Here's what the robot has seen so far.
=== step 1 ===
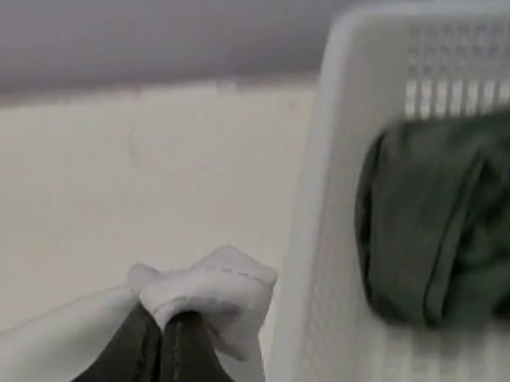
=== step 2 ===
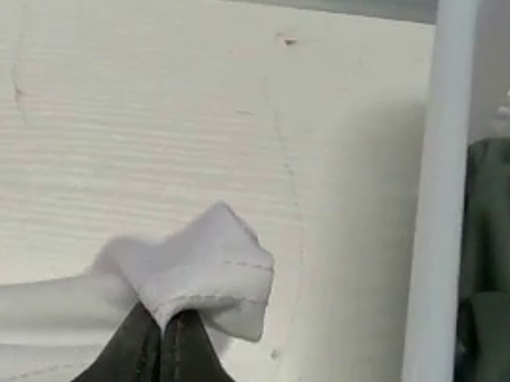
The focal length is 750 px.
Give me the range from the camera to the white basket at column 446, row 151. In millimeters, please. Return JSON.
{"value_mm": 240}
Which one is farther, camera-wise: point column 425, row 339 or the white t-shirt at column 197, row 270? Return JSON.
{"value": "point column 425, row 339"}
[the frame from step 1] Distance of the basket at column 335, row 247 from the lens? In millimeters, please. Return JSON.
{"value_mm": 418}
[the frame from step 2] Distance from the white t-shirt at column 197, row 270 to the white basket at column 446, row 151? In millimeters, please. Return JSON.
{"value_mm": 121}
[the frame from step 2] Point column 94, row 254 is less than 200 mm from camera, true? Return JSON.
{"value": false}
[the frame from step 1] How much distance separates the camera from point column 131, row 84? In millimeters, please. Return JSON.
{"value_mm": 682}
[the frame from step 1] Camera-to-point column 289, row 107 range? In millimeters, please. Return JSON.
{"value_mm": 616}
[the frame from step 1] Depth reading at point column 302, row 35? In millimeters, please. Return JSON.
{"value_mm": 638}
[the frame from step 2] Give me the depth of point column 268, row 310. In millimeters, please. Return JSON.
{"value_mm": 314}
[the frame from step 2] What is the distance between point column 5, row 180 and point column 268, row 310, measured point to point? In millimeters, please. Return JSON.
{"value_mm": 127}
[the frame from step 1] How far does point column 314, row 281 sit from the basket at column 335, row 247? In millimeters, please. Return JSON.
{"value_mm": 48}
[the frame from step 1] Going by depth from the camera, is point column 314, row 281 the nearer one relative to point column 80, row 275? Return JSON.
{"value": true}
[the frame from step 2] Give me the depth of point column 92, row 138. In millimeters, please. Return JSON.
{"value_mm": 336}
